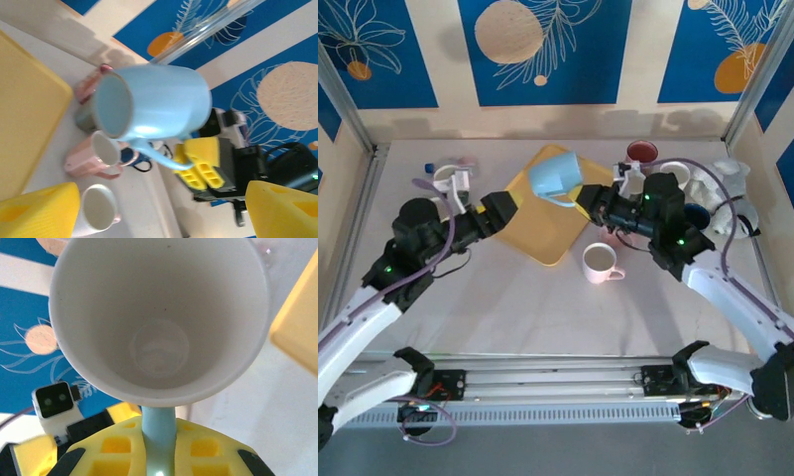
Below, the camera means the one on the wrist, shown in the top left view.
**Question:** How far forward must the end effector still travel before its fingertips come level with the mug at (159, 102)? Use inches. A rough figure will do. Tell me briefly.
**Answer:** 3 inches.

